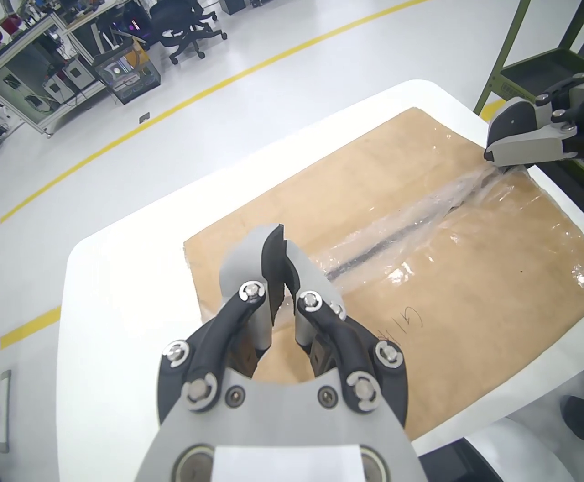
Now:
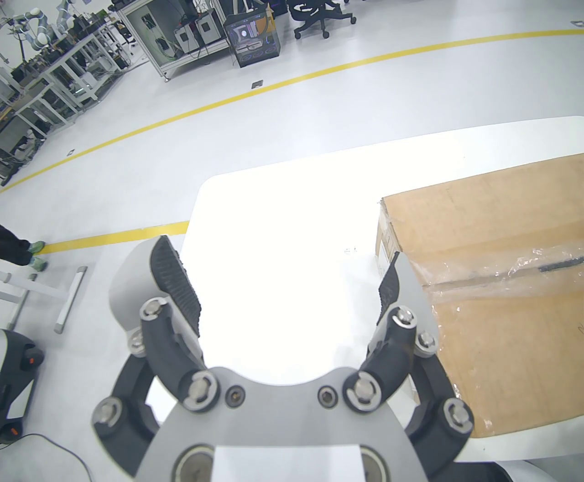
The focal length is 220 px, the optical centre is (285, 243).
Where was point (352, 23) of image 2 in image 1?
[224, 38]
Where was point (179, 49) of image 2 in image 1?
[53, 101]
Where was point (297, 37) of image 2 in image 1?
[175, 63]
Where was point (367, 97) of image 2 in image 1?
[253, 107]
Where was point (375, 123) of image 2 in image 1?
[266, 130]
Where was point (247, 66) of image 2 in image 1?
[130, 102]
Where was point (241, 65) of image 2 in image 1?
[123, 102]
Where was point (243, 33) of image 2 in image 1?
[116, 70]
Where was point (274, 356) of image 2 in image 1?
hidden
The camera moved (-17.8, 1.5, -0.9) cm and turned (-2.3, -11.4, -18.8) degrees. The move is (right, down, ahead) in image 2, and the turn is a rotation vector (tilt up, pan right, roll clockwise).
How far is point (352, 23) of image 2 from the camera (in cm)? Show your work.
Match in image 1: (224, 38)
Lens distortion: too large to triangulate
Depth by eye ≈ 215.4 cm
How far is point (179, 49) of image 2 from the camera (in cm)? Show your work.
Match in image 1: (53, 101)
Lens distortion: too large to triangulate
Depth by eye ≈ 262.3 cm
